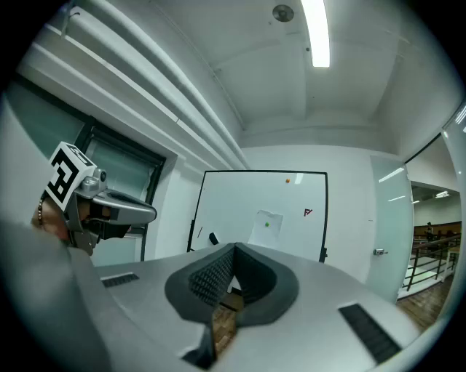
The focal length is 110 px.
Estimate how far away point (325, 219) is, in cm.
65.6
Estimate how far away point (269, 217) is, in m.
0.833
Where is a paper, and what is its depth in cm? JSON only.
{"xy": [267, 224], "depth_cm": 82.3}
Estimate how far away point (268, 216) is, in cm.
83.7
